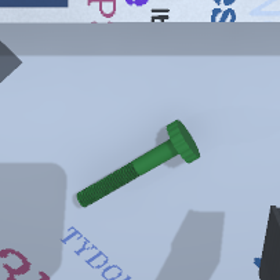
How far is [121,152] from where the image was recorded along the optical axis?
6.56 inches

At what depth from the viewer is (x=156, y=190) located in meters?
0.175

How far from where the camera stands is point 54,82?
15.3 centimetres

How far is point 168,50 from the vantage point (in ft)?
0.487

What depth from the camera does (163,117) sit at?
0.160 metres
